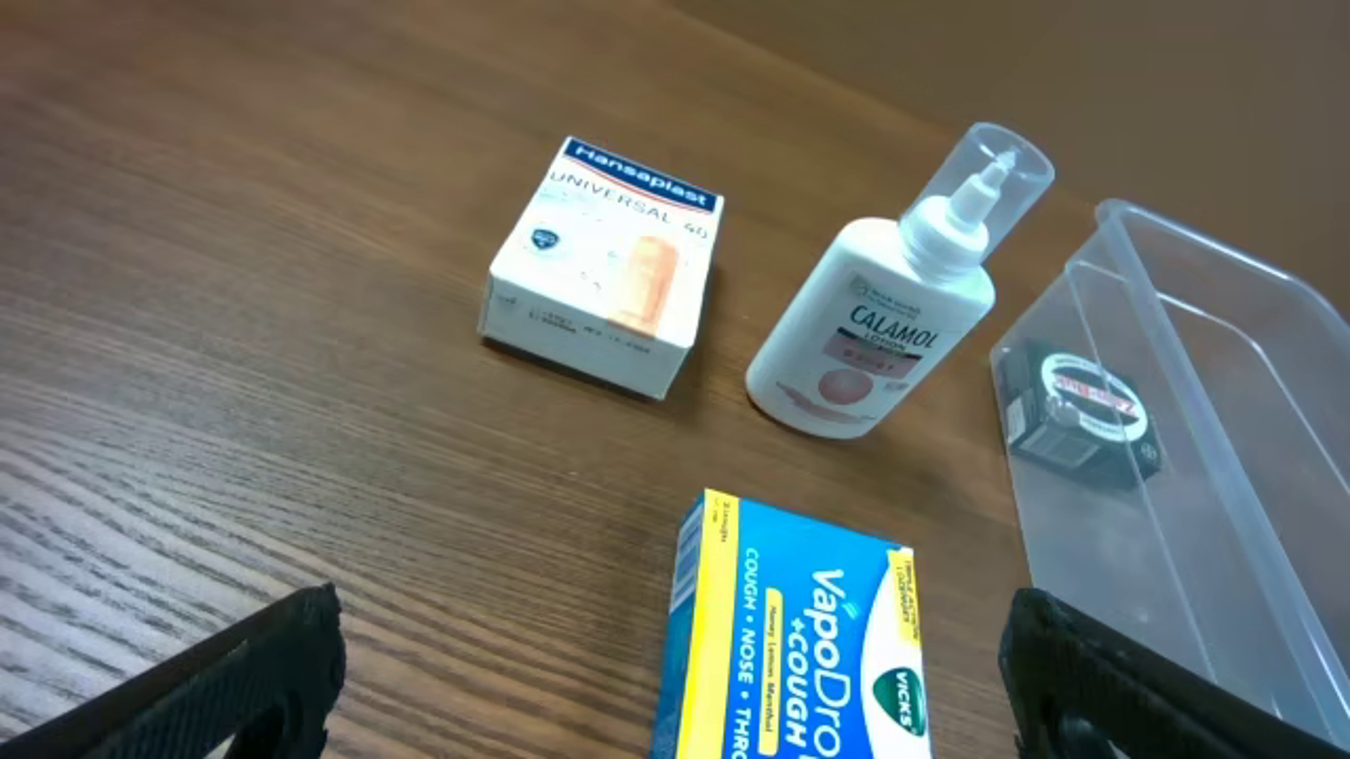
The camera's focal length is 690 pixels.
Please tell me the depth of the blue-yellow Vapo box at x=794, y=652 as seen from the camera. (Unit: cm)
~20.3 centimeters.
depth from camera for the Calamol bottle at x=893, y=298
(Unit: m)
~0.239 meters.
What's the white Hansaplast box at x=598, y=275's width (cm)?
~7.9 centimeters.
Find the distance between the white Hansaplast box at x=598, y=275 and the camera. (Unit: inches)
~10.4 inches.
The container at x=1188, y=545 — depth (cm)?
~22.1 centimeters.
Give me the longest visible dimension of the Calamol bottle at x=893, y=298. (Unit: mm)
~139 millimeters.
